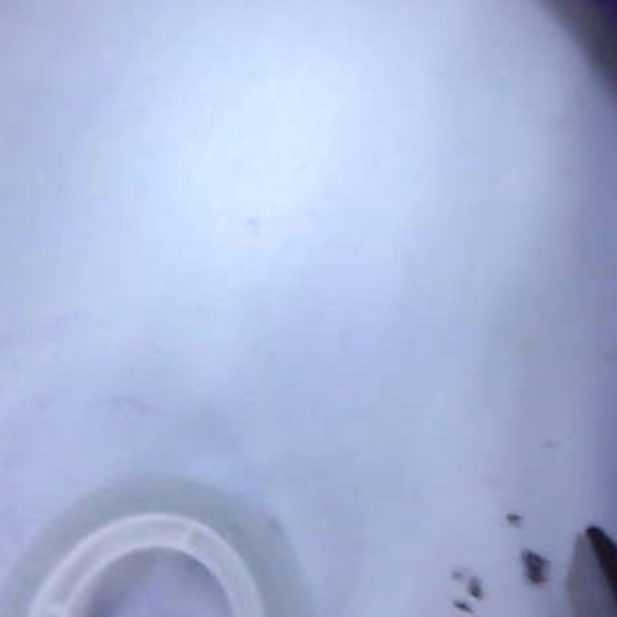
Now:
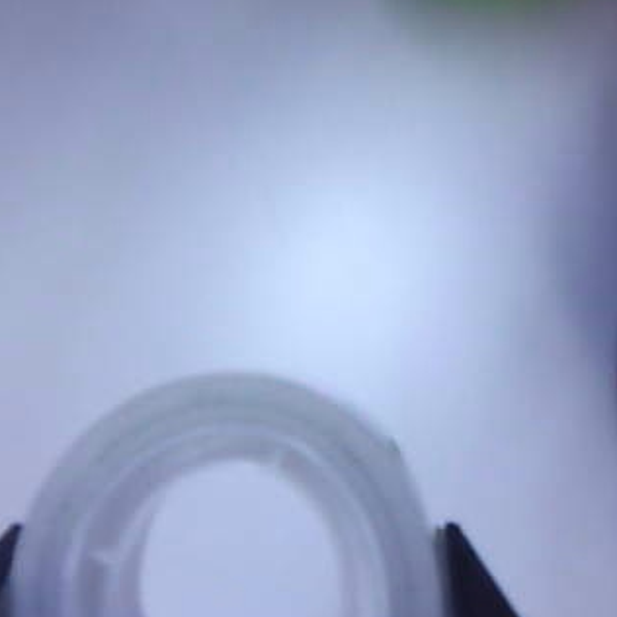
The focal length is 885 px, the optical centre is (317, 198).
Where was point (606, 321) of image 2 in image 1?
out of view
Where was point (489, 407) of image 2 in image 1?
out of view
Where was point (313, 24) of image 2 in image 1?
out of view
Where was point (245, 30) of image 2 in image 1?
out of view
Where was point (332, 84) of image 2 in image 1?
out of view
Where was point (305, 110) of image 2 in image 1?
out of view
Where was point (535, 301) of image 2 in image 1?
out of view
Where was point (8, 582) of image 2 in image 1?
on the gripper
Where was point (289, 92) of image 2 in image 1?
out of view
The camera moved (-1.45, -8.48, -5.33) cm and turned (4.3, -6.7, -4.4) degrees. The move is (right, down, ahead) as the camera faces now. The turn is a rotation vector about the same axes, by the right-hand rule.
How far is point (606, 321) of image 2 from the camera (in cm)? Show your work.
In image 1: out of view, so can't triangulate
Depth by eye ≈ 23.6 cm
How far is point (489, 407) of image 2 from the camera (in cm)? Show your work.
In image 1: out of view, so can't triangulate
Depth by eye ≈ 23.4 cm
